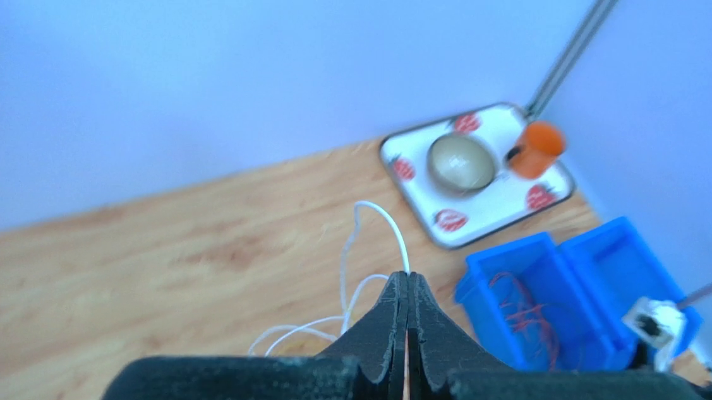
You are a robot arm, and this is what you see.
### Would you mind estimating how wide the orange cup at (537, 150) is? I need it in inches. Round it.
5 in

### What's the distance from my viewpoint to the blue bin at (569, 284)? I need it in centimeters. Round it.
62 cm

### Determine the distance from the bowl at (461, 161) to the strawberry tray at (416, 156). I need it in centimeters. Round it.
9 cm

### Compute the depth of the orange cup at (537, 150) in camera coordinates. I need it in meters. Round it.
0.81 m

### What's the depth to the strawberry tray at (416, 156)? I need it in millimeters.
807 mm

